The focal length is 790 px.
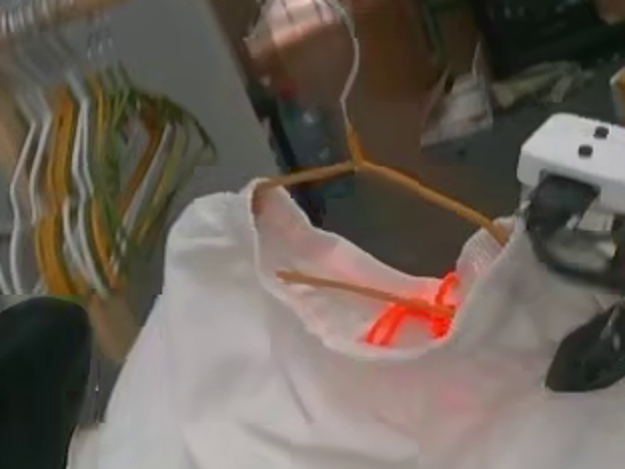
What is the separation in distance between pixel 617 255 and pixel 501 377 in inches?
3.30

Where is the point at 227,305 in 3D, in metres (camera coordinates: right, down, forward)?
(-0.046, 0.039, 0.429)

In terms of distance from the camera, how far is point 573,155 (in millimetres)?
334

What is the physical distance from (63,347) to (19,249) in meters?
0.444

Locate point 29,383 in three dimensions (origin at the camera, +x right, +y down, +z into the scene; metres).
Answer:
(-0.030, 0.016, 0.082)

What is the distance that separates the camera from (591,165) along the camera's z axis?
0.328 meters

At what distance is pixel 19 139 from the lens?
0.571 metres

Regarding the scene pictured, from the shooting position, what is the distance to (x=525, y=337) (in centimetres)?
36.8

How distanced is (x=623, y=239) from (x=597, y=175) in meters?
0.029

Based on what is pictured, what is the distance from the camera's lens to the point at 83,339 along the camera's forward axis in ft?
0.322

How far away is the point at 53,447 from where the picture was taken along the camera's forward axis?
8.6cm

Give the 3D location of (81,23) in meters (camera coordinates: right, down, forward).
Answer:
(-0.162, -0.148, 0.555)

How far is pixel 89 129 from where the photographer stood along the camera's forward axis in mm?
557

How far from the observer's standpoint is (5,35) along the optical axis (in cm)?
54.8

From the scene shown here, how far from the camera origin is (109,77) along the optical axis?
574 millimetres

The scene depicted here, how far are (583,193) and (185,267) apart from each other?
21.9 cm
